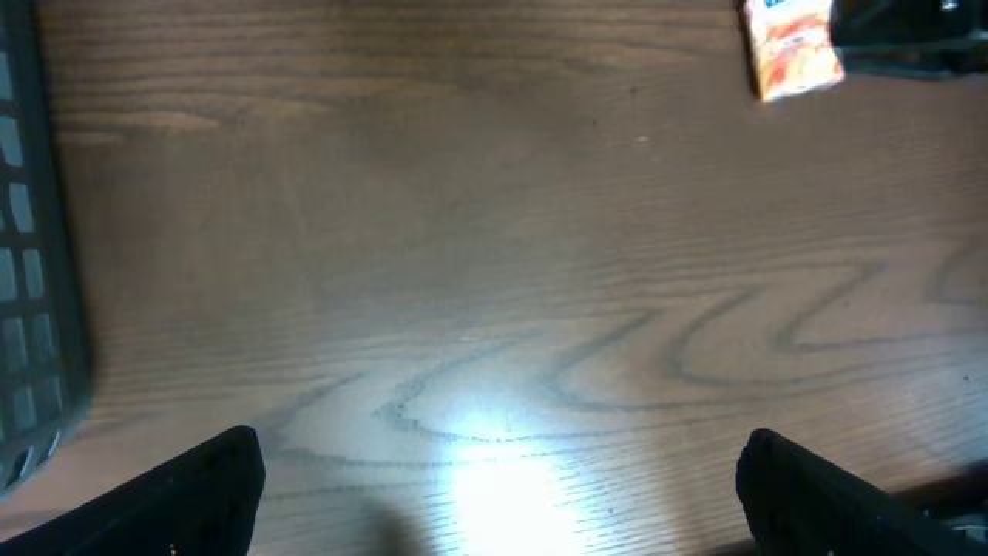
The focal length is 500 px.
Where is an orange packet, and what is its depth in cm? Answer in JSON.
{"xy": [797, 62], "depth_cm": 37.2}
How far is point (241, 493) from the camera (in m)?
0.089
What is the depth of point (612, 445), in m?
0.375
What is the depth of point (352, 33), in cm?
34.0
